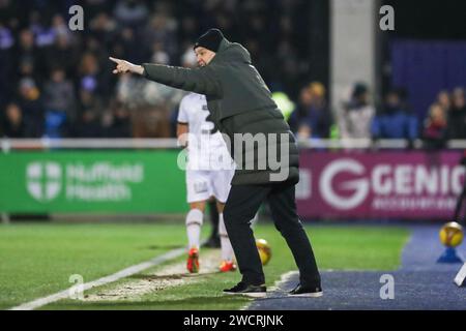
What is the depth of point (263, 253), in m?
14.26
